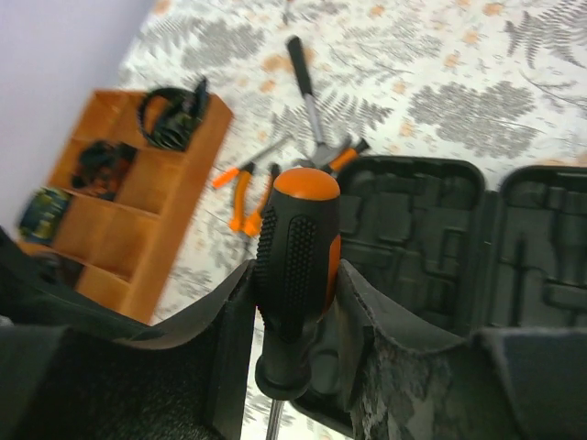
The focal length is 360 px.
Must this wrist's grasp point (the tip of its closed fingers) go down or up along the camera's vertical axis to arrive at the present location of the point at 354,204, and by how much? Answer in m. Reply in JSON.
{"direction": "up", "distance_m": 0.038}

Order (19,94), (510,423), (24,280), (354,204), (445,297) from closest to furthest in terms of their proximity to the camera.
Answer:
1. (510,423)
2. (24,280)
3. (445,297)
4. (354,204)
5. (19,94)

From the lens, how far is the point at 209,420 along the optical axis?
0.069 metres

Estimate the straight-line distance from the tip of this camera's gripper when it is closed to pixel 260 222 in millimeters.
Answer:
267

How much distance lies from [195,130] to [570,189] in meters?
0.397

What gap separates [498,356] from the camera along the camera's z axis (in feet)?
0.106

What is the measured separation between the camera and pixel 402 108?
0.406 meters

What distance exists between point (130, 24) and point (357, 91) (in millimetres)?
535

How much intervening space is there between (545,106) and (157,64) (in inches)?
22.62

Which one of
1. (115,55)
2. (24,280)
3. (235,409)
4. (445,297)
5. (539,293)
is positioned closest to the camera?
(235,409)

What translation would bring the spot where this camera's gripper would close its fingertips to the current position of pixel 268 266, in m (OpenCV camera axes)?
(-0.009, -0.004, -0.024)

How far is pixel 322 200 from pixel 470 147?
304 mm

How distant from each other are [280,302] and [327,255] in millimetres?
24

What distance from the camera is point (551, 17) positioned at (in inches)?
14.73

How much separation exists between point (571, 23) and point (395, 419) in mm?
468

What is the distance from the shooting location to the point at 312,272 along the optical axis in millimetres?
123

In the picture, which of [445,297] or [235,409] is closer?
[235,409]

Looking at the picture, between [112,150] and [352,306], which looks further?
[112,150]

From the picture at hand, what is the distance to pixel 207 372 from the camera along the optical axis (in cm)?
6.7

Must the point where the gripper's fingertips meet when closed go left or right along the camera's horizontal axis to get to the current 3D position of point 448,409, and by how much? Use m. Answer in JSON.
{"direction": "right", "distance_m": 0.019}

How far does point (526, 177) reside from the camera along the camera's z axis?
0.309 metres

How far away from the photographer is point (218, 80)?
540 millimetres

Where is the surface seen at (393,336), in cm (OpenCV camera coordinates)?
(1.9, 2.3, 7.1)

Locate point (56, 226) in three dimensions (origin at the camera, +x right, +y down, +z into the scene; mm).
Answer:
(-329, 4, 487)

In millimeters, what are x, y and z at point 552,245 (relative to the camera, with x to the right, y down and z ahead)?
(210, 17, 291)

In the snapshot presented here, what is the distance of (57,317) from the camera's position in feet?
0.659

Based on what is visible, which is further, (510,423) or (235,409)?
(235,409)
